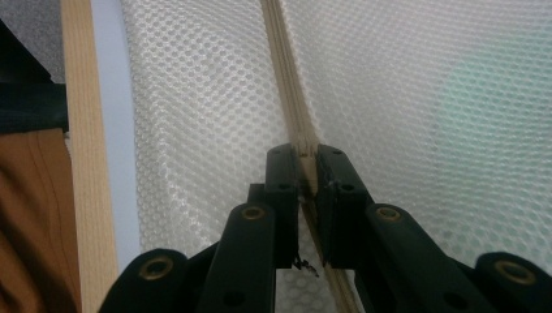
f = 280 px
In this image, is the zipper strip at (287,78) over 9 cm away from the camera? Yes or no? yes
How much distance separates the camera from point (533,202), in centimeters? 11 cm
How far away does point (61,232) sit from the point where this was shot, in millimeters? 180 mm
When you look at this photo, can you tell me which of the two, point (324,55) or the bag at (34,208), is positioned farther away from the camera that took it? the bag at (34,208)
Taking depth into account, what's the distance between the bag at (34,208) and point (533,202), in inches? 10 in
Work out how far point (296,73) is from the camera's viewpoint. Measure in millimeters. 129 mm
